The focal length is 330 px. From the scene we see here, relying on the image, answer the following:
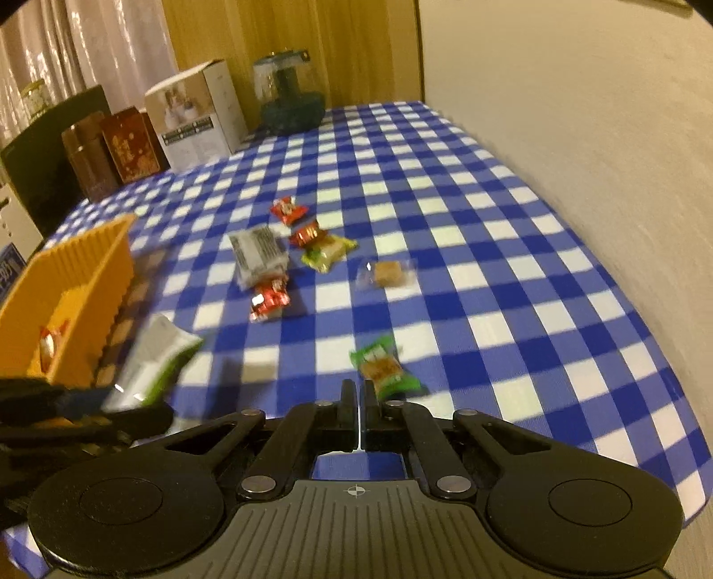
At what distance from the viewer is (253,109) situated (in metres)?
0.598

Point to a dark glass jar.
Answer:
[290,98]

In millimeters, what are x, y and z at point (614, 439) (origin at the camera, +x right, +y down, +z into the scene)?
(161, 81, 149)

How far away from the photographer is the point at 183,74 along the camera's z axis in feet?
1.417

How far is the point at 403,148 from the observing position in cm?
45.1

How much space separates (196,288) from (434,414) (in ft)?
0.799

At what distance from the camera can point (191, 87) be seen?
42.5 cm

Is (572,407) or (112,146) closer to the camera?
(572,407)

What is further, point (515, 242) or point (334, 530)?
point (515, 242)

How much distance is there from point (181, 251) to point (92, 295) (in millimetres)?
132

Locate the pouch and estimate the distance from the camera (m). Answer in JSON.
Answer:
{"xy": [147, 365], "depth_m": 0.165}

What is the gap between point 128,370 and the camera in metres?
0.163

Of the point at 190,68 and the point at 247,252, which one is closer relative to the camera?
the point at 247,252

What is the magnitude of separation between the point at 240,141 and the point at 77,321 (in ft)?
1.649

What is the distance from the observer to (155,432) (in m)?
0.142

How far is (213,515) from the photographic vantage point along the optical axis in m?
0.045

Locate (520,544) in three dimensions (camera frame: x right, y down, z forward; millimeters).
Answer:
(26, 37, 38)

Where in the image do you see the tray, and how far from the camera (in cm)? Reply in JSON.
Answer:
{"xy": [76, 276], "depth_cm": 33.4}

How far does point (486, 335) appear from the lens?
0.219 m

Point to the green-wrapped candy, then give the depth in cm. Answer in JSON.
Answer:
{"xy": [383, 368], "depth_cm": 19.8}
